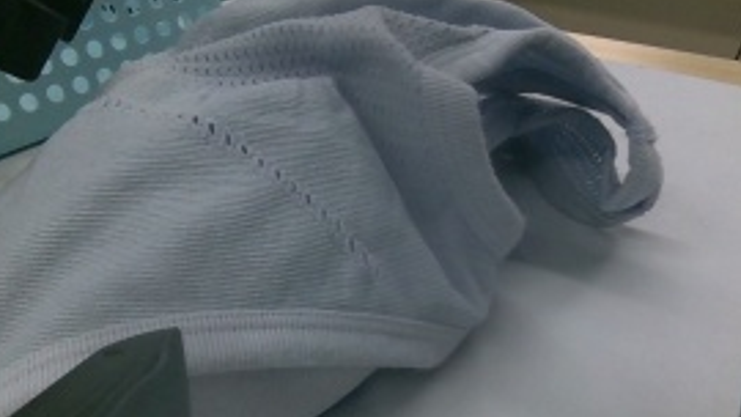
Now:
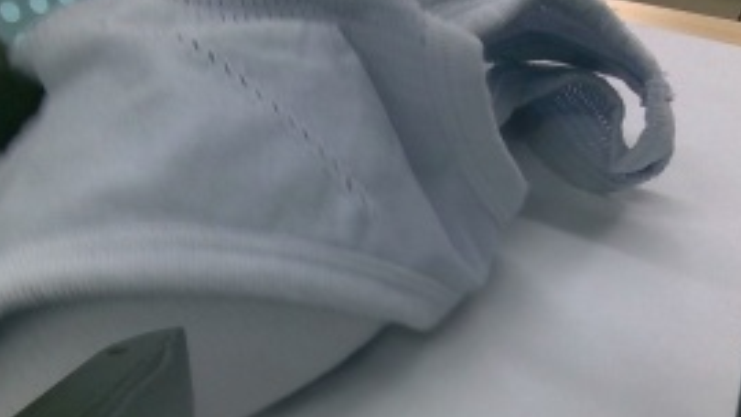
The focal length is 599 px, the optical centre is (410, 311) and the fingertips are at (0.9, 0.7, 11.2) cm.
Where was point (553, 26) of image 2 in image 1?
[541, 69]
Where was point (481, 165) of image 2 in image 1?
[478, 205]
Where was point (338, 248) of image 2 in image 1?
[345, 310]
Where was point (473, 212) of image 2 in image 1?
[472, 250]
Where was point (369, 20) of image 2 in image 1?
[365, 72]
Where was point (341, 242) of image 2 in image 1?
[347, 304]
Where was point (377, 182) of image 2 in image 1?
[378, 238]
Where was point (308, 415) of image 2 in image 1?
out of view
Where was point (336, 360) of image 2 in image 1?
[340, 395]
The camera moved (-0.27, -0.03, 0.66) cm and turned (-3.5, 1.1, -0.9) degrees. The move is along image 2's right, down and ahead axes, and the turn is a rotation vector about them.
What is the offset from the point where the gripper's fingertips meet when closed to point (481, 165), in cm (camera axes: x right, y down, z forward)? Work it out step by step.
In image 1: (478, 205)
Lens distortion: small
Without the rotation = (478, 205) rotated by (3.5, -1.1, 0.9) degrees = (469, 168)
Shift in x = 469 - 481 = -12 px
Pixels from centre = 469 - 410 = 59 px
Depth = (focal length * move right - pixels from centre * move ahead) / shift = (599 * (-0.27) - 59 * 0.66) / (-12) = (-161.73 - 38.94) / (-12) = -200.67 / (-12) = 16.7 cm
Right of the camera = (x - centre x) * depth / focal length = (481 - 410) * 16.7 / 599 = 2.0 cm
Down from the camera = (y - centre y) * depth / focal length = (165 - 311) * 16.7 / 599 = -4.1 cm
Offset = (right, down, depth) - fingertips = (2.0, -4.1, 16.7) - (0.9, 0.7, 11.2) = (1.1, -4.8, 5.5) cm
Is that point where the fingertips would close? no
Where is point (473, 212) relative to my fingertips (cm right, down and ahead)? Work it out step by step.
In image 1: (472, 250)
Lens distortion: small
Without the rotation = (472, 250) rotated by (3.5, -1.1, 0.9) degrees = (462, 214)
Shift in x = 462 - 473 = -11 px
Pixels from centre = 462 - 410 = 52 px
Depth = (focal length * move right - pixels from centre * move ahead) / shift = (599 * (-0.27) - 52 * 0.66) / (-11) = (-161.73 - 34.32) / (-11) = -196.05 / (-11) = 17.8 cm
Right of the camera = (x - centre x) * depth / focal length = (473 - 410) * 17.8 / 599 = 1.9 cm
Down from the camera = (y - centre y) * depth / focal length = (212 - 311) * 17.8 / 599 = -2.9 cm
Offset = (right, down, depth) - fingertips = (1.9, -2.9, 17.8) - (0.9, 0.7, 11.2) = (1.0, -3.6, 6.6) cm
Is that point where the fingertips would close? no
